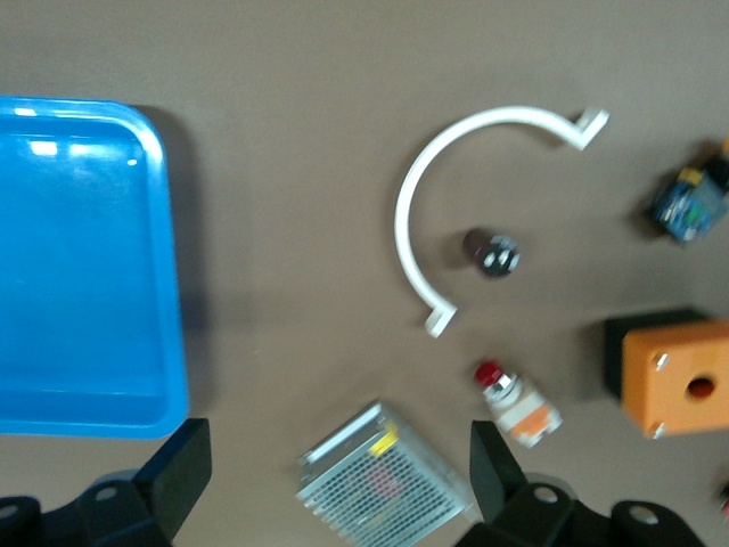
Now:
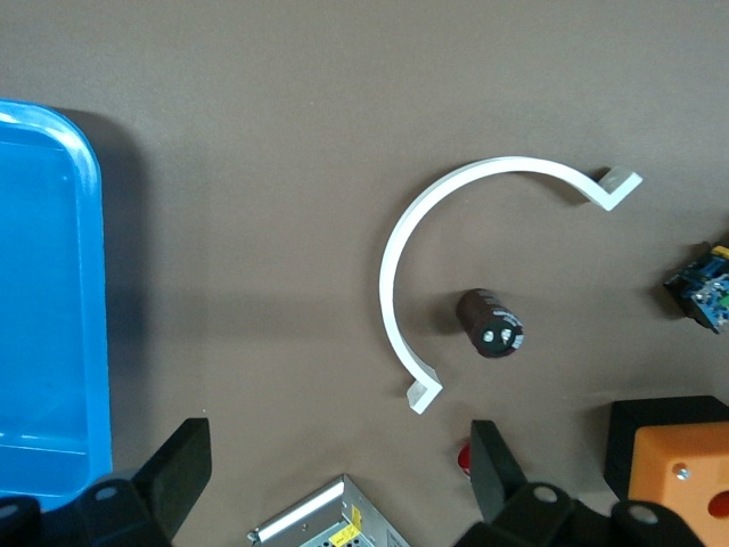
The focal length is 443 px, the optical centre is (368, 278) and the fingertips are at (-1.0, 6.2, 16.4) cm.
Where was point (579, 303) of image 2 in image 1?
[567, 232]
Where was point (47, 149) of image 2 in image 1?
[117, 138]
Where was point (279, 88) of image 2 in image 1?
[300, 71]
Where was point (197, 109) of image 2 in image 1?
[234, 95]
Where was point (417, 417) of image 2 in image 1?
[436, 342]
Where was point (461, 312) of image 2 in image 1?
[467, 248]
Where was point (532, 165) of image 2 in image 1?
[515, 116]
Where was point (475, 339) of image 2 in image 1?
[480, 269]
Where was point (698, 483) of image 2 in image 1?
[676, 371]
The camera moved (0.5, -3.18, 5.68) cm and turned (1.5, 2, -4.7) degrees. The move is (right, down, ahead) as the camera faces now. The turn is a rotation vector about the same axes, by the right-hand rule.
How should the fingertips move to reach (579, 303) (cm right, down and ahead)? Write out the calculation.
Same point in image 1: (567, 232)
Lens distortion: small
With the camera's turn undone = (567, 232) rotated by (-1.5, -2, 4.7) degrees = (551, 260)
Disparity in y = 260 − 303 = -43 px
Pixels from centre = 260 − 278 = -18 px
Depth = (focal length × move down − pixels from centre × move ahead) / disparity = (443 × (-3.18) − (-18) × 5.68) / (-43) = (-1408.74 − (-102.24)) / (-43) = -1306.5 / (-43) = 30.4 cm
Right of the camera = (x − centre x) × depth / focal length = (579 − 368) × 30.4 / 443 = 14.5 cm
Down from the camera = (y − centre y) × depth / focal length = (303 − 278) × 30.4 / 443 = 1.7 cm
Offset = (right, down, depth) − fingertips = (14.5, 1.7, 30.4) − (-1.0, 6.2, 16.4) = (15.5, -4.5, 14.0) cm
Between the fingers? no
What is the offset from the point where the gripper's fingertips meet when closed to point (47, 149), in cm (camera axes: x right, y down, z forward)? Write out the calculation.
Same point in image 1: (117, 138)
Lens distortion: small
With the camera's turn undone = (117, 138) rotated by (-1.5, -2, 4.7) degrees = (111, 127)
Disparity in x = 111 − 47 = 64 px
Pixels from centre = 111 − 368 = -257 px
Depth = (focal length × move right − pixels from centre × move ahead) / disparity = (443 × 0.5 − (-257) × 5.68) / 64 = (221.5 − (-1459.76)) / 64 = 1681.26 / 64 = 26.3 cm
Right of the camera ≈ -19.3 cm
Down from the camera ≈ -7.7 cm
Offset = (right, down, depth) − fingertips = (-19.3, -7.7, 26.3) − (-1.0, 6.2, 16.4) = (-18.3, -13.9, 9.9) cm
Between the fingers? no
